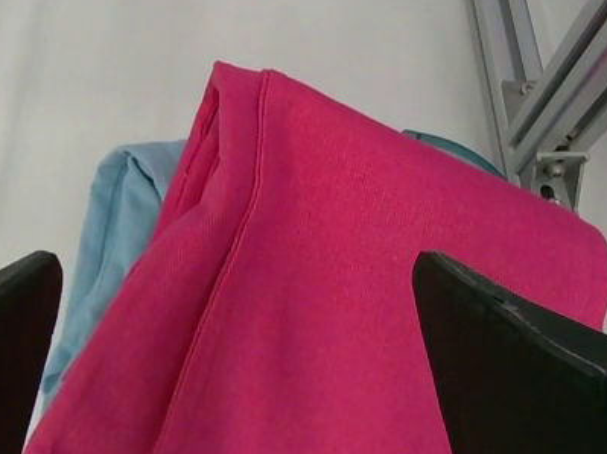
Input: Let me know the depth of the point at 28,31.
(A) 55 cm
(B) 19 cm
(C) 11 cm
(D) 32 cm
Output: (A)
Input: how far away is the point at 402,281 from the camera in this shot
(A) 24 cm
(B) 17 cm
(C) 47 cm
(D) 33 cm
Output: (D)
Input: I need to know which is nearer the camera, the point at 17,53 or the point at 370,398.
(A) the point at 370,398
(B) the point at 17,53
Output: (A)
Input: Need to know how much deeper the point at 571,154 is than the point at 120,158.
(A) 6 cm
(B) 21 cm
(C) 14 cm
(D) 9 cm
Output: (A)
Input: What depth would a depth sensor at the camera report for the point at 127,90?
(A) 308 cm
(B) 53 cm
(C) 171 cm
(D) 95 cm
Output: (B)
